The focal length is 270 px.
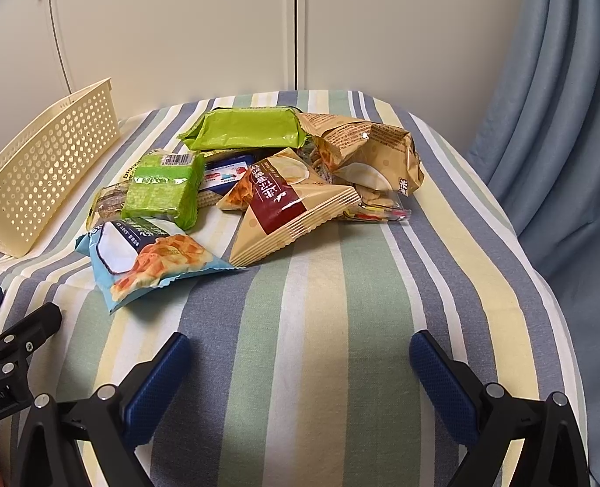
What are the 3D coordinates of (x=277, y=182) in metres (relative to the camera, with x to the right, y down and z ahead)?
(-0.013, -0.036, 0.157)

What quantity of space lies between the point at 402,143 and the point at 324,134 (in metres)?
0.062

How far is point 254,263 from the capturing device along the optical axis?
15.2 cm

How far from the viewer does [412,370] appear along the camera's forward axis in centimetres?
10.2

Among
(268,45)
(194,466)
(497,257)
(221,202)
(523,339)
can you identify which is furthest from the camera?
(268,45)

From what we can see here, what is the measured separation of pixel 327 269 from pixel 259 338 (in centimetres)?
5.6

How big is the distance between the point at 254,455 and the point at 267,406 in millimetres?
22

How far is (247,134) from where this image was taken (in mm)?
234

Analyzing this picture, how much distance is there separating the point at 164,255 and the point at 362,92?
42.6cm

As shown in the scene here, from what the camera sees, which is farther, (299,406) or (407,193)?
(407,193)

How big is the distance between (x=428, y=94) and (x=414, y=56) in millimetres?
80

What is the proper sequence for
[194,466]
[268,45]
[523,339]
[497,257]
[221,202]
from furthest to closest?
[268,45], [221,202], [497,257], [523,339], [194,466]

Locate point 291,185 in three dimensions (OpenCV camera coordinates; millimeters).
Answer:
(-5, -34, 154)

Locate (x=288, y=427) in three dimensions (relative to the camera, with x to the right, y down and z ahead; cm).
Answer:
(-0.4, 7.1, 8.7)

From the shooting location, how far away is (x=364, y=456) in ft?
0.256

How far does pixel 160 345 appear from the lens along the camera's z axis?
103mm

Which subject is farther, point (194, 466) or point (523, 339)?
point (523, 339)

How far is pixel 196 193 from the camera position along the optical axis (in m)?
0.201

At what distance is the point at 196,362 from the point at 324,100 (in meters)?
0.395

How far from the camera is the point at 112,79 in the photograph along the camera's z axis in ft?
1.072

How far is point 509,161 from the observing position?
0.327 m

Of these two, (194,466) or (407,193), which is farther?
(407,193)

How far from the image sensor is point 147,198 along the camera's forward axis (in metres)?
0.178
